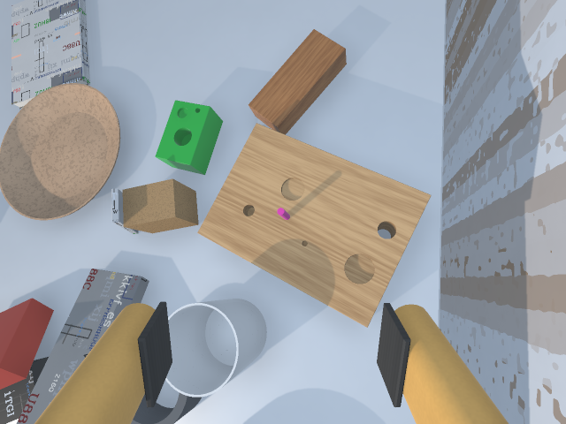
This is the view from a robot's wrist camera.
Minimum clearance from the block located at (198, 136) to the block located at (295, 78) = 4.7 centimeters
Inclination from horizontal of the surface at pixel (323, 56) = 0°
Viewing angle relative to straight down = 17°
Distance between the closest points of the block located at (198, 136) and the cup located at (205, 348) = 16.8 centimeters
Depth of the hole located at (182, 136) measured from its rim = 1.9 centimeters
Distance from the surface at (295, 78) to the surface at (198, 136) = 14.2 centimeters
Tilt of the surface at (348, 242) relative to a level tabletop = 0°
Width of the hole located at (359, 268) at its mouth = 3.0 centimeters
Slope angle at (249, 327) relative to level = 89°
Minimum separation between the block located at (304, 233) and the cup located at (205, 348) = 4.7 centimeters
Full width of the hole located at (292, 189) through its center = 2.6 centimeters
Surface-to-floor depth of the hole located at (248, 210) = 1.5 centimeters
